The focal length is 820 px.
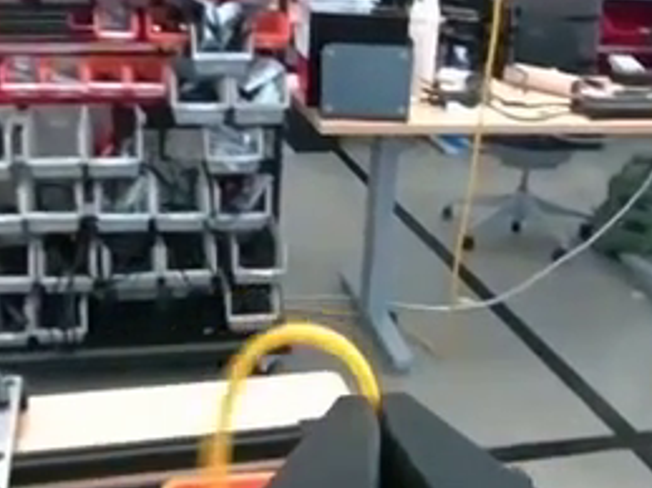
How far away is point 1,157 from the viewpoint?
201.7cm

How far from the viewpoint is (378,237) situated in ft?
8.517

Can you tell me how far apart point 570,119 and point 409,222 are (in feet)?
4.394

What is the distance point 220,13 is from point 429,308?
4.136 ft

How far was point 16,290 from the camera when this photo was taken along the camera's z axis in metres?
2.098

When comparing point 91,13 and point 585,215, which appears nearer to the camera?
point 91,13

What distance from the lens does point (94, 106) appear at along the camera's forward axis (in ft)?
6.813

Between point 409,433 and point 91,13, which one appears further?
point 91,13

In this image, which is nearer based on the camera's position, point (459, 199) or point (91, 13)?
point (91, 13)

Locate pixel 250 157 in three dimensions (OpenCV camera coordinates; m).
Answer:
(-0.200, -0.224, 2.147)

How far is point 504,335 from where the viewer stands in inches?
105.47

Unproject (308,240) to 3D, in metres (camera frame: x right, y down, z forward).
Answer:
(-0.075, -0.011, 3.288)

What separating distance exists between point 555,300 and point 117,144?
1652 millimetres

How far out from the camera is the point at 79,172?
6.721 feet

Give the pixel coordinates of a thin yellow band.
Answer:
[295,333]

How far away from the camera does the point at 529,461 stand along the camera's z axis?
2064 mm

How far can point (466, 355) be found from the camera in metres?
2.541

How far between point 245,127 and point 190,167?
19.7 cm
